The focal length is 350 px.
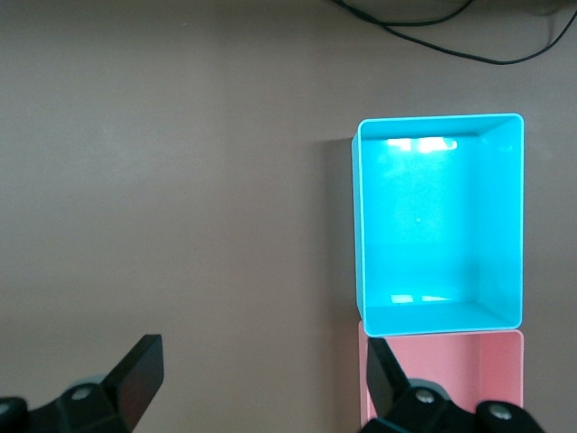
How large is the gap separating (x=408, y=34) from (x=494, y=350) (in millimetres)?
557

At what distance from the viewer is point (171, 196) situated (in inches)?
23.64

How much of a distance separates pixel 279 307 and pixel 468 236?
354 mm

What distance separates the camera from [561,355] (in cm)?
62.7

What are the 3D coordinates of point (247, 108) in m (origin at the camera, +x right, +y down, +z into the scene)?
(-0.073, -0.185, 0.592)

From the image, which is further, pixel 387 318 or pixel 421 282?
pixel 421 282

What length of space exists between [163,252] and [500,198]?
22.28 inches

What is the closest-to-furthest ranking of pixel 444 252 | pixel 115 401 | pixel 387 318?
pixel 115 401
pixel 387 318
pixel 444 252

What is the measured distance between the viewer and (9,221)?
1.967ft

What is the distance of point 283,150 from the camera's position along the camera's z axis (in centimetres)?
59.7

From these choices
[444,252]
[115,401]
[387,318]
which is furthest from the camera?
[444,252]

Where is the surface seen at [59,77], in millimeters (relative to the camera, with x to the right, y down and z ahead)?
(-392, -238, 584)

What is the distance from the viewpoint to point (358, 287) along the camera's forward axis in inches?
23.09

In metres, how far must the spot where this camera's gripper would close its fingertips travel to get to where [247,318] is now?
0.47

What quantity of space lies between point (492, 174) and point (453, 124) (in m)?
0.12

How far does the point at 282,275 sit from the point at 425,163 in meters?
0.31

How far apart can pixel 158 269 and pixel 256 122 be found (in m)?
0.31

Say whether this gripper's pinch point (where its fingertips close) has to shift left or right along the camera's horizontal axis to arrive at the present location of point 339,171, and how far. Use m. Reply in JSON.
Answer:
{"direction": "right", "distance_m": 0.095}

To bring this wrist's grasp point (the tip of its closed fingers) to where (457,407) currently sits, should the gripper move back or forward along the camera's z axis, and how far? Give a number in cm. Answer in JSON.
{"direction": "back", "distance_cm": 5.8}

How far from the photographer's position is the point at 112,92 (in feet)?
1.93

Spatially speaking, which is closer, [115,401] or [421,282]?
[115,401]

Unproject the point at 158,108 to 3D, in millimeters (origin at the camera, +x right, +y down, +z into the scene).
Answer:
(-225, -186, 590)

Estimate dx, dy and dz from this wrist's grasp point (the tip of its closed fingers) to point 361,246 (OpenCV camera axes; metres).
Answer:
(0.115, -0.017, 0.356)

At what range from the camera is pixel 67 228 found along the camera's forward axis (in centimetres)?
60.2

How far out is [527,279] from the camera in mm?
617

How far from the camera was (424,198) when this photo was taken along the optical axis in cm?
60.6
